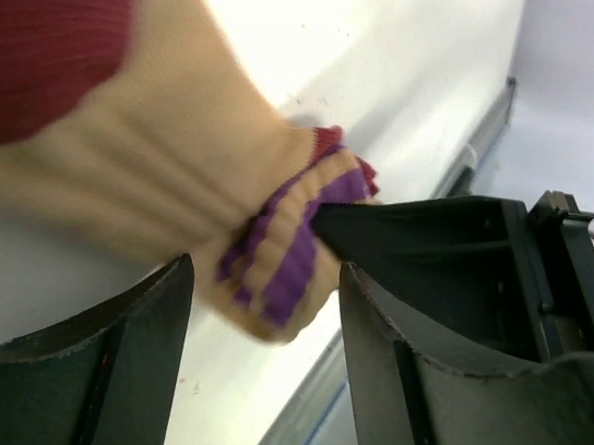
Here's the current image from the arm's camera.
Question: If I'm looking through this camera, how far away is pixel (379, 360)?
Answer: 9.0 centimetres

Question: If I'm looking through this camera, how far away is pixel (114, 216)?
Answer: 12.7 centimetres

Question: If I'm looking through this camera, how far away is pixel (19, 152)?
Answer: 9.6 centimetres

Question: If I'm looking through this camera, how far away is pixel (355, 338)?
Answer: 11.8 centimetres

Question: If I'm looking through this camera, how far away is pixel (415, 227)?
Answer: 18.1 centimetres

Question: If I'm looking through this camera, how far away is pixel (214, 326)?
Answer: 19.5 centimetres

